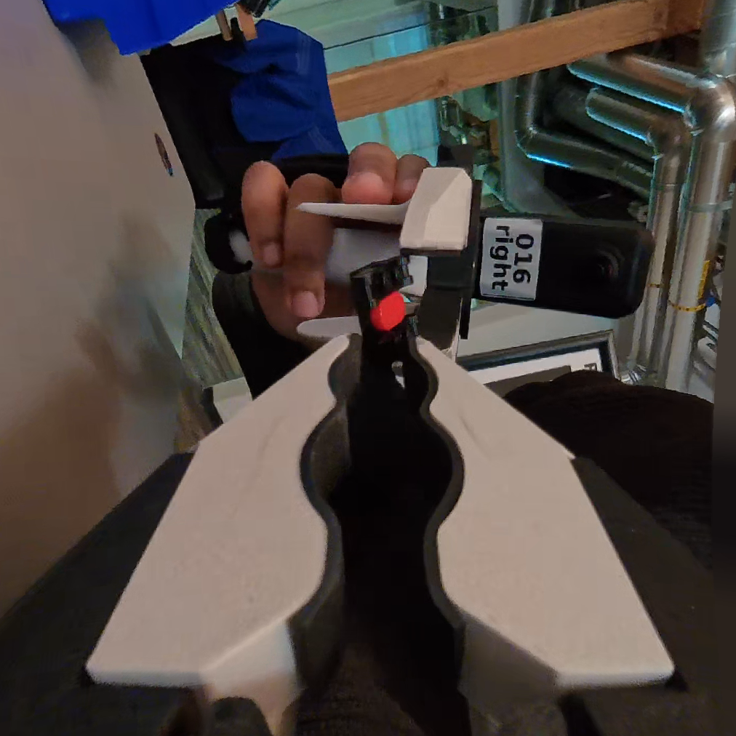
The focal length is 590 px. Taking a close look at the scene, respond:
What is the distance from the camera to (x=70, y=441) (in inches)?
7.78

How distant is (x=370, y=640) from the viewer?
0.244 m

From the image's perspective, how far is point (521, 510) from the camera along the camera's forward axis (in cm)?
8.3

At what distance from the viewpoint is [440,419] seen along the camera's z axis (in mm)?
104

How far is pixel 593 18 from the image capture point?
2.755 metres

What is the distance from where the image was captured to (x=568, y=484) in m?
0.088

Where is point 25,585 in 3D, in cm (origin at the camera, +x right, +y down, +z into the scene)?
(-8.7, 5.7, 15.0)

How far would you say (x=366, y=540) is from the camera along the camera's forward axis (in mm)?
305

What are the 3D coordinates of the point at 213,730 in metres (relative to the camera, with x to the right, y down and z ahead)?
(-0.015, 0.037, 0.057)

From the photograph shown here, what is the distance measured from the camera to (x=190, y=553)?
78 mm

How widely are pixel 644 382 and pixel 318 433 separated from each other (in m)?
3.438

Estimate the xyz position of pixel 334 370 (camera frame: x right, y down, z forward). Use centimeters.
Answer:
(-0.6, 0.2, 12.1)

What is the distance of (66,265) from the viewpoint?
9.44 inches
